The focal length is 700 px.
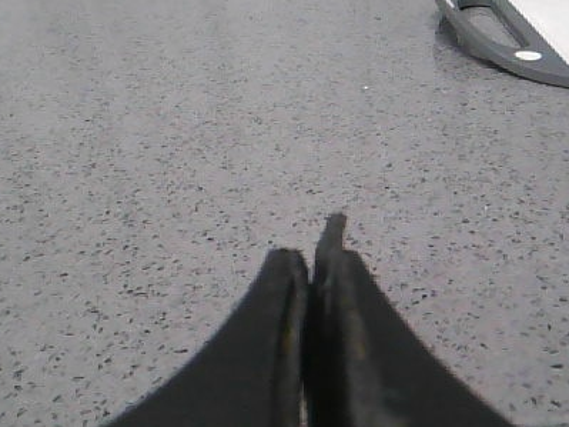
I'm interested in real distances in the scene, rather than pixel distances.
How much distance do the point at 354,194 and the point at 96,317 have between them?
114mm

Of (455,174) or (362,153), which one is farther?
(362,153)

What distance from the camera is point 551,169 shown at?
0.300 meters

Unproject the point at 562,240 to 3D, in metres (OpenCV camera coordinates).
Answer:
(0.102, 0.010, 0.256)

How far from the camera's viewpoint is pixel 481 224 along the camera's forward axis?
0.883 ft

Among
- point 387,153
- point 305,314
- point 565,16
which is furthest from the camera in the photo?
point 565,16

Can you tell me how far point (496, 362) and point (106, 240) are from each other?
0.155 m

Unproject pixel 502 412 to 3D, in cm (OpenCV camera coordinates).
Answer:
(5.9, 5.3, 19.3)

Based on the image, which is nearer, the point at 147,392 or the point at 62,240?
the point at 147,392

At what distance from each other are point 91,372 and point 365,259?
99 millimetres

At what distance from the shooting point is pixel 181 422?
6.9 centimetres

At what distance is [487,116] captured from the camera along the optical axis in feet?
1.153

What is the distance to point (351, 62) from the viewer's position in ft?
1.423

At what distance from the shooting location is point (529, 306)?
228 mm

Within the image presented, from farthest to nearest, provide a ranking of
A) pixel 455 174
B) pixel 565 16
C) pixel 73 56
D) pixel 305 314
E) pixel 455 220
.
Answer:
pixel 73 56 > pixel 565 16 > pixel 455 174 > pixel 455 220 > pixel 305 314

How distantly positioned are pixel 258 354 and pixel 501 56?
0.356 metres

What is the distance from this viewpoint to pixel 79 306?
0.250 metres

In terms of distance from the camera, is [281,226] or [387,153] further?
[387,153]

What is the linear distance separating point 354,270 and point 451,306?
128mm

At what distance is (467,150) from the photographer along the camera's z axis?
1.056 feet

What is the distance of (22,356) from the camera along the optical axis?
231 millimetres

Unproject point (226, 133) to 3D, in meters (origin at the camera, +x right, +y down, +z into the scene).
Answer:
(-0.030, -0.041, 0.359)

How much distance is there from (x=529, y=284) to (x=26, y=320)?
17.0 cm
